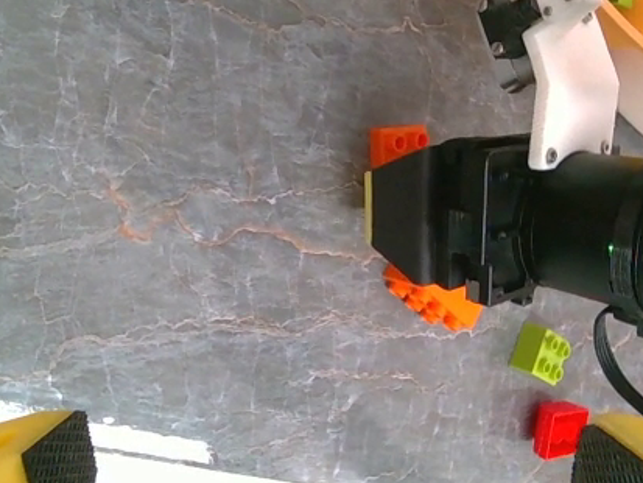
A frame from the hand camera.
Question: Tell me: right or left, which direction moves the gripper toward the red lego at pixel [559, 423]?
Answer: right

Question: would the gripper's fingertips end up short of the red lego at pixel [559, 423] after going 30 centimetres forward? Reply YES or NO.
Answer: NO

